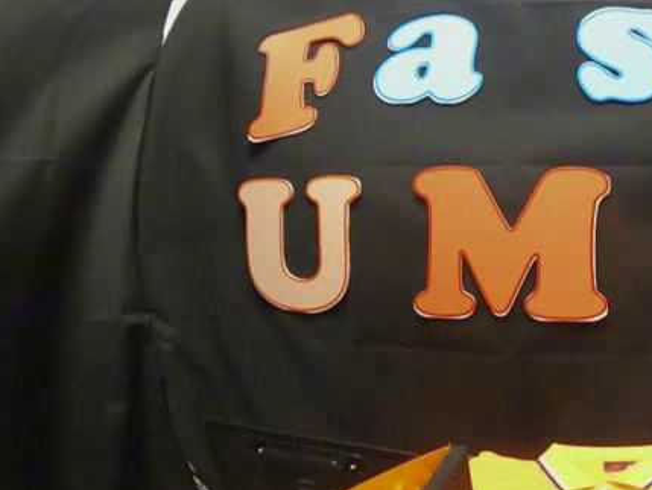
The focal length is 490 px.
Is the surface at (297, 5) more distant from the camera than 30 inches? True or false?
true

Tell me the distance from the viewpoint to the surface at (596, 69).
79.7 centimeters

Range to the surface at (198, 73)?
128.7 centimeters

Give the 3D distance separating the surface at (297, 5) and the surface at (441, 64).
50.2 centimeters

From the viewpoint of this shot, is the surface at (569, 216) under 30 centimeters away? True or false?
false

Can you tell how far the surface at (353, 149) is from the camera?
104.0 centimeters

